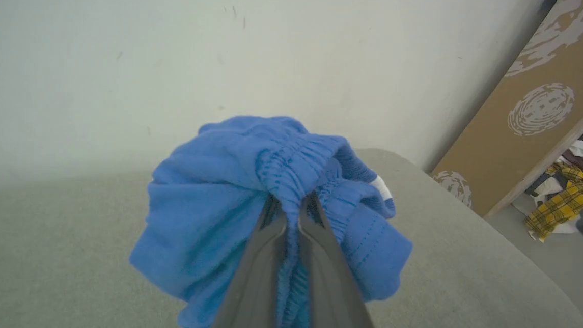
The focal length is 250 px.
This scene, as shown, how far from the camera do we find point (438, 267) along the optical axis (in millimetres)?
327

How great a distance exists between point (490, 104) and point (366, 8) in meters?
0.670

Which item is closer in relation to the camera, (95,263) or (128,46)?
(95,263)

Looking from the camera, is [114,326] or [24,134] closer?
[114,326]

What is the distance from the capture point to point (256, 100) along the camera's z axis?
1.682ft

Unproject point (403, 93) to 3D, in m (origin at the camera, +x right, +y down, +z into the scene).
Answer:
(0.310, -0.195, 0.683)

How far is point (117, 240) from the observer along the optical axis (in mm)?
250

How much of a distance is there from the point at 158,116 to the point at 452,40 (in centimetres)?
73.1

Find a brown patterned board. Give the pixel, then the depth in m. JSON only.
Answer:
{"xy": [547, 105], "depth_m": 0.665}

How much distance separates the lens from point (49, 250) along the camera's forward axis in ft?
0.737

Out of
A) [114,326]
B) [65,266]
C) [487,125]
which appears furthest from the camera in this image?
[487,125]

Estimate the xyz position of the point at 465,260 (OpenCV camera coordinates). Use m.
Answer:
(0.265, 0.147, 0.356)

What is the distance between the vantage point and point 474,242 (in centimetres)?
39.9

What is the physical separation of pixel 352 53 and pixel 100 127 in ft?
1.622

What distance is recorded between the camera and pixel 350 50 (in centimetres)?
52.9

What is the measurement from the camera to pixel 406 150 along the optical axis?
88.0cm

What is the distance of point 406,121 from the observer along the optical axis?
30.45 inches

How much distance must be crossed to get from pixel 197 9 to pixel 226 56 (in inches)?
3.10

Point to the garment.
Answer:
(262,191)
